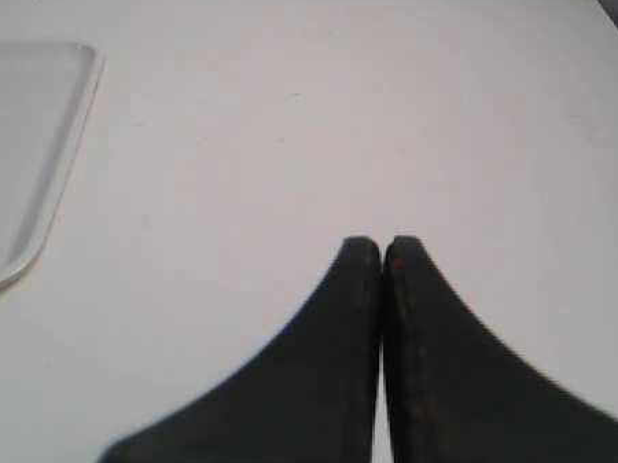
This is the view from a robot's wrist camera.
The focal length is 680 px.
Distance from the fingertips to the tray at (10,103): 40.8 centimetres.
